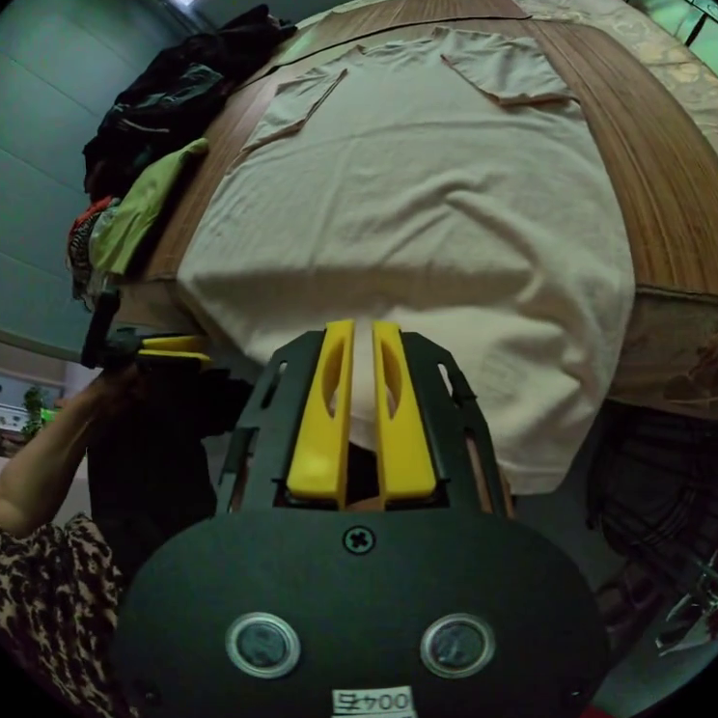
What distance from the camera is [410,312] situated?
21.1 centimetres

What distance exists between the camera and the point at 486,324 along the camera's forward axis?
0.582 feet

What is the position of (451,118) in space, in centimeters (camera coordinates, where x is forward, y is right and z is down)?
(21.6, 10.4, -27.0)

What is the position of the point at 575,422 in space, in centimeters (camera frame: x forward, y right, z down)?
(14.7, 14.9, 4.7)

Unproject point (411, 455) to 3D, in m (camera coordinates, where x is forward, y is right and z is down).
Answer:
(0.068, 0.014, 0.026)

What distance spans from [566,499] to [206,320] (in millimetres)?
869

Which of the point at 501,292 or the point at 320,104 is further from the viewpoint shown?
the point at 320,104

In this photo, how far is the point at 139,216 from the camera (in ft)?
1.406

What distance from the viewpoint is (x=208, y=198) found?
38.6cm

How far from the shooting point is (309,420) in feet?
0.252

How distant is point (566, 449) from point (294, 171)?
1.373 ft

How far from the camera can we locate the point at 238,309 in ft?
1.005

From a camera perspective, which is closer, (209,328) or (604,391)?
(604,391)

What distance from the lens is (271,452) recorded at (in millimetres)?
69

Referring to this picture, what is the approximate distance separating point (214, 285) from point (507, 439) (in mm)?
363

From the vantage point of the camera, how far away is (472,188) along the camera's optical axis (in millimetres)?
191

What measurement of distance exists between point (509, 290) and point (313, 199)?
0.748ft

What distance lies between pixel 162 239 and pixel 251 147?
0.859ft

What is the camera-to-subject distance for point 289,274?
0.259 m

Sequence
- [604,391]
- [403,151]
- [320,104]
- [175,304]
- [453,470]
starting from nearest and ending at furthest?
[453,470] < [604,391] < [403,151] < [320,104] < [175,304]

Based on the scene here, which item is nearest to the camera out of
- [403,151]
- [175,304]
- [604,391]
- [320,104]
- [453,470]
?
[453,470]

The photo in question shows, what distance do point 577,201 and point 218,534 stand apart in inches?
11.40

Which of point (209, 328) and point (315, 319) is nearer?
point (315, 319)
